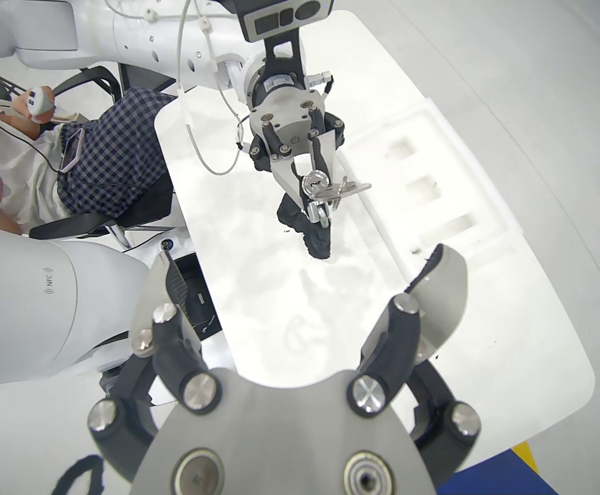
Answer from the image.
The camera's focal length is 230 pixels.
**is the spot at pixel [525, 111] more distant from the lens than the spot at pixel [316, 251]
[1] No
[2] Yes**
[2] Yes

**is the spot at pixel [406, 442] behind the spot at pixel [99, 47] depth-wise
[1] Yes
[2] No**
[2] No

**Need to know the nearer one: the spot at pixel [532, 336] or the spot at pixel [380, 100].
[1] the spot at pixel [532, 336]
[2] the spot at pixel [380, 100]**
[1] the spot at pixel [532, 336]

**Distance of the spot at pixel [146, 219] from the lens?
[1] 28.3 inches
[2] 17.1 inches
[3] 46.8 inches
[4] 10.3 inches**
[1] 28.3 inches

**How far apart, point to point, are the spot at pixel [316, 251] and the spot at pixel [532, 336]?
[1] 38.2 inches
[2] 8.7 inches
[3] 18.2 inches
[4] 4.1 inches**
[3] 18.2 inches

